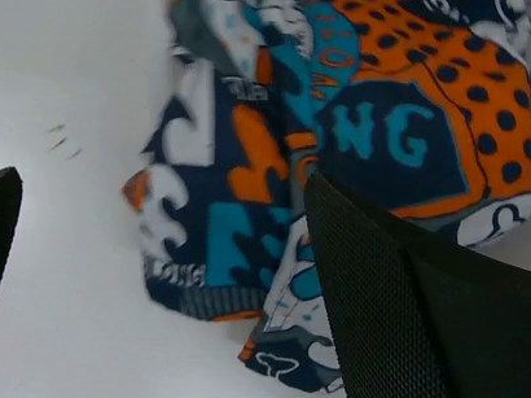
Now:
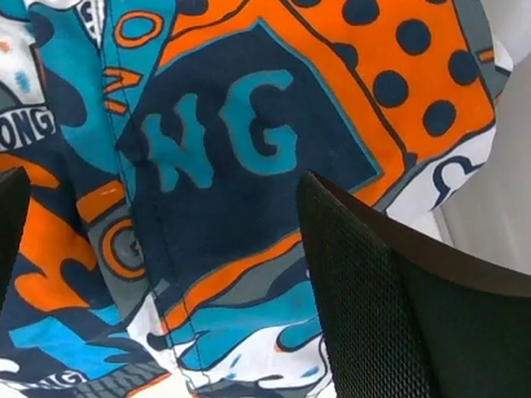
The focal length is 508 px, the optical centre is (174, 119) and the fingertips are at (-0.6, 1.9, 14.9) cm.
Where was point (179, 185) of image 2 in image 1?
[349, 150]
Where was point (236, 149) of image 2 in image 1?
[389, 143]
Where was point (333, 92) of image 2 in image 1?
[454, 132]
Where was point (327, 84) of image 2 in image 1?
[451, 126]
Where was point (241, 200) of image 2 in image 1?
[384, 173]
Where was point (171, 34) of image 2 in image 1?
[359, 68]
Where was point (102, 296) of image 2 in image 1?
[284, 199]
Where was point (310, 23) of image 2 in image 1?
[445, 92]
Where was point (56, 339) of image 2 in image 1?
[227, 224]
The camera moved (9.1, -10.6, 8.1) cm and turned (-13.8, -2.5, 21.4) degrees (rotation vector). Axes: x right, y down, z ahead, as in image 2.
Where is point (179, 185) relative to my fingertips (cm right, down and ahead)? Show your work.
Match in image 1: (349, 150)
Lens distortion: small
Without the rotation = (349, 150) rotated by (13.8, 2.5, -21.4) degrees = (355, -45)
Disparity in y = -45 - 185 = -230 px
Pixels from centre = -45 - 119 = -164 px
Depth = (focal length * move down - pixels from centre * move ahead) / disparity = (508 * (-10.6) - (-164) * 8.1) / (-230) = (-5384.8 - (-1328.4)) / (-230) = -4056.4 / (-230) = 17.6 cm
Right of the camera = (x - centre x) * depth / focal length = (179 - 174) * 17.6 / 508 = 0.2 cm
Down from the camera = (y - centre y) * depth / focal length = (185 - 119) * 17.6 / 508 = 2.3 cm
From the fingertips = (right, down, depth) - fingertips = (0.2, 2.3, 17.6) - (-0.6, 1.9, 14.9) = (0.8, 0.4, 2.7) cm
Between the fingers? no
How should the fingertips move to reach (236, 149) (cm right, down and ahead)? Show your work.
Match in image 1: (389, 143)
Lens distortion: small
Without the rotation = (389, 143) rotated by (13.8, 2.5, -21.4) degrees = (394, -69)
Disparity in y = -69 - 149 = -218 px
Pixels from centre = -69 - 119 = -188 px
Depth = (focal length * move down - pixels from centre * move ahead) / disparity = (508 * (-10.6) - (-188) * 8.1) / (-218) = (-5384.8 - (-1522.8)) / (-218) = -3862 / (-218) = 17.7 cm
Right of the camera = (x - centre x) * depth / focal length = (236 - 174) * 17.7 / 508 = 2.2 cm
Down from the camera = (y - centre y) * depth / focal length = (149 - 119) * 17.7 / 508 = 1.0 cm
From the fingertips = (right, down, depth) - fingertips = (2.2, 1.0, 17.7) - (-0.6, 1.9, 14.9) = (2.8, -0.9, 2.8) cm
Between the fingers? no
